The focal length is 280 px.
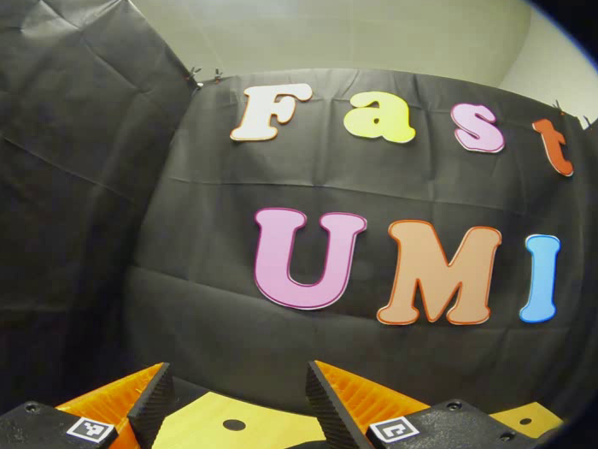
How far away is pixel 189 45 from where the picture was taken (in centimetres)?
94.9

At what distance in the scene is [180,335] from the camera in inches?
27.46

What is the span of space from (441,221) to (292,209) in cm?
42.5

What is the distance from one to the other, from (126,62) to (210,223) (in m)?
0.66

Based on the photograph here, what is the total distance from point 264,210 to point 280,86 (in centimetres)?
54.2

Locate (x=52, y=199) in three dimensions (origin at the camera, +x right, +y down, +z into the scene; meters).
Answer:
(-0.555, -0.075, 0.425)

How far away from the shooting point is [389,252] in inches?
26.97

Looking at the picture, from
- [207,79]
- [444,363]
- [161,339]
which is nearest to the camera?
[444,363]

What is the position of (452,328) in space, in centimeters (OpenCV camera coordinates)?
(43.8, 30.7, 60.5)

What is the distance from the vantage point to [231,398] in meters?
0.60

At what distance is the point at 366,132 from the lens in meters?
0.78

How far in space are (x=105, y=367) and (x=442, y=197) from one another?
47.76 inches

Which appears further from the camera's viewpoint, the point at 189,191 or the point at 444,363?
the point at 189,191

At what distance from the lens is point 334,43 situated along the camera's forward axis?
3.195ft

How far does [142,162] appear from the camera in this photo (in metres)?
0.76

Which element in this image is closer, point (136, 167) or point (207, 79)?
point (136, 167)

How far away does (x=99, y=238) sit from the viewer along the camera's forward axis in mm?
606

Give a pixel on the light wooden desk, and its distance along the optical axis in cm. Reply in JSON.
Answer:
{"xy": [201, 437], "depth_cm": 37.3}
